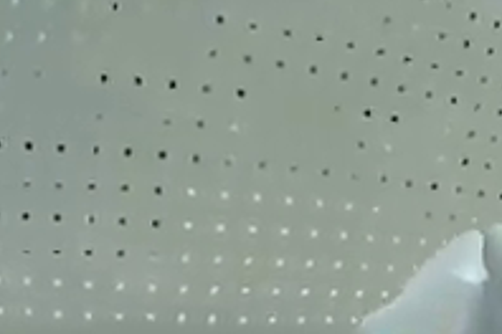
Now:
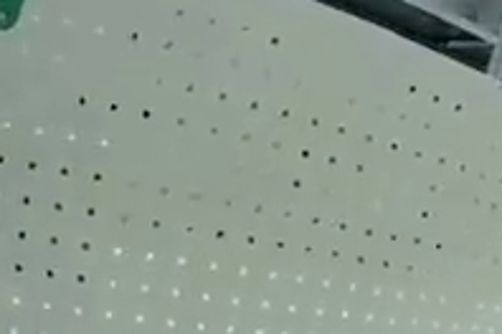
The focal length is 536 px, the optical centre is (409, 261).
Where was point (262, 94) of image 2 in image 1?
[322, 29]
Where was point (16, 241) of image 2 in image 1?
[85, 194]
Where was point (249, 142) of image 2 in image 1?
[316, 75]
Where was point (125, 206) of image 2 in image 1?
[192, 148]
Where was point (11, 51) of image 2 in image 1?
[68, 6]
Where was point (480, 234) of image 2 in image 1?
out of view
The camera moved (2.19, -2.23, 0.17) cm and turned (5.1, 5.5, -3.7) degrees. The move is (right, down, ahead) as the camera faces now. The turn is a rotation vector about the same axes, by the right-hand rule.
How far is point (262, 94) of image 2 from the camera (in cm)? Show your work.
Same point in image 1: (322, 29)
Lens distortion: too large to triangulate
Estimated depth ~ 37.9 cm
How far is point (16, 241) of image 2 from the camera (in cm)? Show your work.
Same point in image 1: (85, 194)
Lens distortion: too large to triangulate
Estimated depth ~ 31.1 cm
